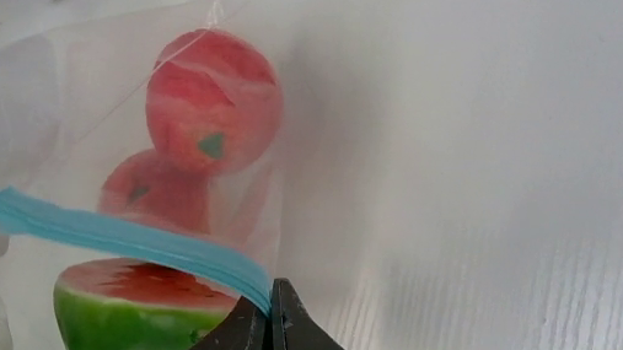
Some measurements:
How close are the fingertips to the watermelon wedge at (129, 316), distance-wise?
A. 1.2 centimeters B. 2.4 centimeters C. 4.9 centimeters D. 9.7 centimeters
C.
